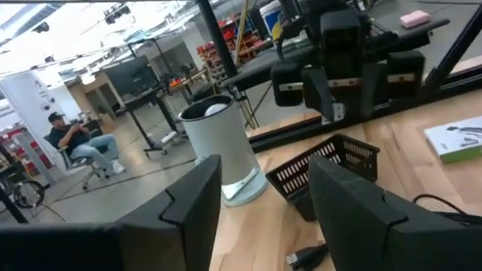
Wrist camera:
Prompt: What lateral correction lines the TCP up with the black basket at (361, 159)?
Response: Right by 0.176 metres.

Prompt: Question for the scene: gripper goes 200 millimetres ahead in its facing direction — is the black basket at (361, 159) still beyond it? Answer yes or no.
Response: Yes.

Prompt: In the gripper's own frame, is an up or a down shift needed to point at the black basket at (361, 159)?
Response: Down.

